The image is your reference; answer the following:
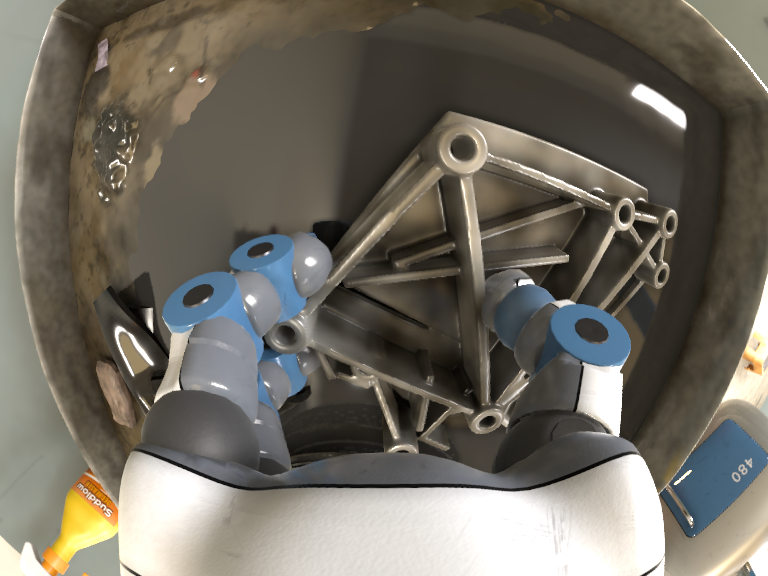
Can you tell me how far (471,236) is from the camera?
0.311ft

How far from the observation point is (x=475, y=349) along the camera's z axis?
0.115 metres

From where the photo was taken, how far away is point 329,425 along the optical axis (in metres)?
0.164

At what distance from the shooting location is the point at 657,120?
102mm

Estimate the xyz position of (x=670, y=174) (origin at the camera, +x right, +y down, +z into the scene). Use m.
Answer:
(0.163, -0.065, 0.110)

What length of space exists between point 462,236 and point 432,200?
22mm

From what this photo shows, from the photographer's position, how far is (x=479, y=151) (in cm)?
8.2

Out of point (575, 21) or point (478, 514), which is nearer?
point (478, 514)

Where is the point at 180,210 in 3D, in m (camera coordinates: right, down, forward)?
(-0.107, -0.041, 0.133)

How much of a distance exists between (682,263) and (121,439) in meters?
0.482

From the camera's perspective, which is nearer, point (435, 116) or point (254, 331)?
point (254, 331)

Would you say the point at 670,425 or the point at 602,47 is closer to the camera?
the point at 602,47

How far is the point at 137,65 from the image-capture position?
10.6 cm

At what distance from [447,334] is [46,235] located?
0.915ft

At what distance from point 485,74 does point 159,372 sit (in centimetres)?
25.3

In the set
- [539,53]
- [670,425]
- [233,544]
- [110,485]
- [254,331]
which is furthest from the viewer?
[110,485]

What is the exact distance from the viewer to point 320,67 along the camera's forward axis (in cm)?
11.1

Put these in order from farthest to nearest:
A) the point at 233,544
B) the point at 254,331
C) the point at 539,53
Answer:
the point at 539,53
the point at 254,331
the point at 233,544

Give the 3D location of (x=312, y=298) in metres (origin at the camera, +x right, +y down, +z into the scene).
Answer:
(-0.024, 0.003, 0.099)

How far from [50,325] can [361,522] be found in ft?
0.897

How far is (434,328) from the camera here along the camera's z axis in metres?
0.134

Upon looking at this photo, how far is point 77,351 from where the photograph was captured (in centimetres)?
15.8

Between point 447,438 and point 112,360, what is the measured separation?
9.79 inches
